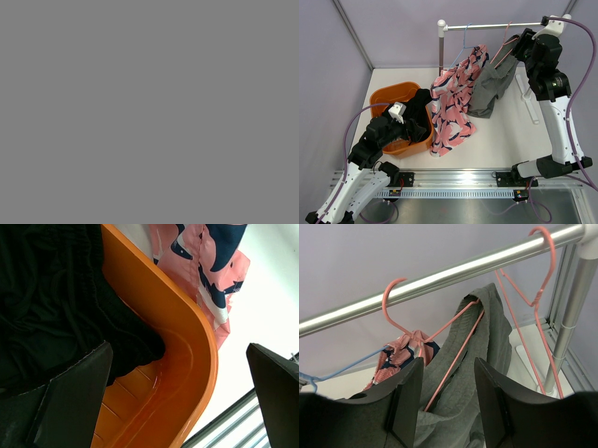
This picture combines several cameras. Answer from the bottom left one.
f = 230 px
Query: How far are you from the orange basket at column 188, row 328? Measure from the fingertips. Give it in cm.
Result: 9.5 cm
